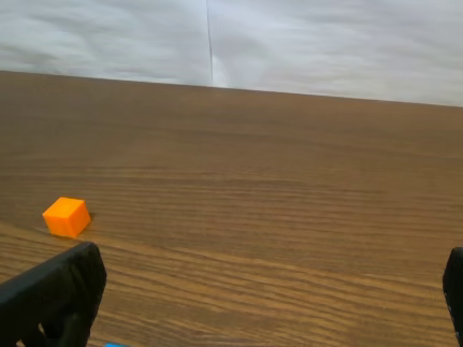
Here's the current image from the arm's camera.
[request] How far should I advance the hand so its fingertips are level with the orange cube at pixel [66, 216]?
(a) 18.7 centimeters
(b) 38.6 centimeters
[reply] a
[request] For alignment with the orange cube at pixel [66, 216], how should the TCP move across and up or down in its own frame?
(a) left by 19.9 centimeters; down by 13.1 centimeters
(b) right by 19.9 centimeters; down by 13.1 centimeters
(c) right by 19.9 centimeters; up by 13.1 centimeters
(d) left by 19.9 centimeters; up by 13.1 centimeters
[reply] a
